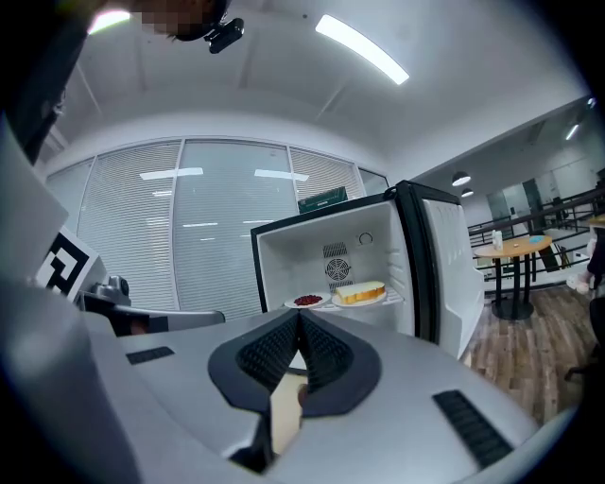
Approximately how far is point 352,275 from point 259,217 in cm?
96.4

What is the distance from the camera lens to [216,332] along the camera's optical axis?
6.1 cm

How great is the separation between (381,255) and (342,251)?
0.462 ft

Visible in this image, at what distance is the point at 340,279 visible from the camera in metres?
0.510

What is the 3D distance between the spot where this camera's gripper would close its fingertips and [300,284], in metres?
0.481

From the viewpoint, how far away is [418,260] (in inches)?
9.63

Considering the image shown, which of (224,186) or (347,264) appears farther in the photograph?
(224,186)

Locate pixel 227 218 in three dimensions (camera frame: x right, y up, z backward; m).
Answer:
(-0.621, 0.173, -1.089)

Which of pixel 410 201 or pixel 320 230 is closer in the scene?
pixel 410 201

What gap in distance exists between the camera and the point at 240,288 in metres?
1.035

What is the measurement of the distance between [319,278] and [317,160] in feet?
5.356

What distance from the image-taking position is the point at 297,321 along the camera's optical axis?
98 millimetres

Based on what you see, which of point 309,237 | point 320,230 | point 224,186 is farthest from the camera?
point 224,186

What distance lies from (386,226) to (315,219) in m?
0.195

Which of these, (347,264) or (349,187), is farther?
(349,187)

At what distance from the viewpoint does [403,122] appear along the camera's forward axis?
72.08 inches

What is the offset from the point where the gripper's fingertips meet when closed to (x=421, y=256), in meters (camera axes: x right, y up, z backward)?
(0.247, 0.019, -0.132)

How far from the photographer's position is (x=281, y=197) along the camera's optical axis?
1.346m

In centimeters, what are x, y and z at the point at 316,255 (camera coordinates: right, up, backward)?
(5.3, -6.3, -55.9)

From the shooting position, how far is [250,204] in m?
1.201

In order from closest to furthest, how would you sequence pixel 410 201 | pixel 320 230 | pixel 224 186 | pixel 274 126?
pixel 410 201, pixel 320 230, pixel 224 186, pixel 274 126

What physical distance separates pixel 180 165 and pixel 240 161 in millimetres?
572

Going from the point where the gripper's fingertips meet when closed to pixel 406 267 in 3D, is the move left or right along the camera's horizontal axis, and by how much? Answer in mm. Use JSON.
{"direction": "right", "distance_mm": 234}

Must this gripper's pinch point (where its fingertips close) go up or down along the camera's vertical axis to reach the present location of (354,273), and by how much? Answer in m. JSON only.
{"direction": "down", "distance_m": 0.072}

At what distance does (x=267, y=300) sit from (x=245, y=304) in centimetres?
80.1

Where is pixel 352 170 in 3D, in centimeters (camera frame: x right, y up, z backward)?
(74.3, 104.2, -196.0)

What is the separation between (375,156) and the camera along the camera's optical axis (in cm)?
238.0
